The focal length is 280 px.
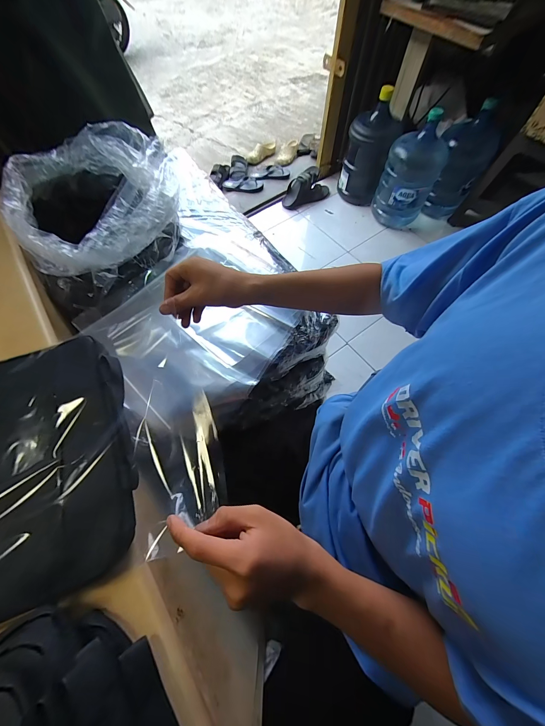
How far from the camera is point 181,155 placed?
2.928 feet

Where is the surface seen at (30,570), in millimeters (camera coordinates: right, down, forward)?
(-219, 187, 251)

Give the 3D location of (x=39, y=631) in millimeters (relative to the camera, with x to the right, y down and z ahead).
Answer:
(-188, 217, 225)

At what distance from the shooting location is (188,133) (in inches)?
87.48

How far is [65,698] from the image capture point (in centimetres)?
19.6

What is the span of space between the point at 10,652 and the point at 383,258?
1.770 meters

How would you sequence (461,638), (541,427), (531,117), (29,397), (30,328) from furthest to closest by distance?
1. (531,117)
2. (30,328)
3. (29,397)
4. (461,638)
5. (541,427)

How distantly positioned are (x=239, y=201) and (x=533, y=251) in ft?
5.830

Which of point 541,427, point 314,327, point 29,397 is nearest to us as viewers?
point 541,427

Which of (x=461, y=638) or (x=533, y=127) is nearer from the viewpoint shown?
(x=461, y=638)

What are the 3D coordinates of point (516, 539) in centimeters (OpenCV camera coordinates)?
(12.9, 9.3, 15.1)

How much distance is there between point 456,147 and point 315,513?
1.674 meters

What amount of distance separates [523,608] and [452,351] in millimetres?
151

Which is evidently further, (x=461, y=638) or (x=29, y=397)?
(x=29, y=397)

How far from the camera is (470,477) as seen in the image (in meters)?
0.182

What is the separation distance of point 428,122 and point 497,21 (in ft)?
0.962

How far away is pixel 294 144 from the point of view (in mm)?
1863

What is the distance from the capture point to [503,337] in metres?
0.182

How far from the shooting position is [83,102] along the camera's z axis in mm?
773

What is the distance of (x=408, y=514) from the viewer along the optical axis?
24.8cm

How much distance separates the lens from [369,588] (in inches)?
11.05

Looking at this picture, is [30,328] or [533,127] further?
[533,127]

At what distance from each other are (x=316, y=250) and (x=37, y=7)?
119.8cm
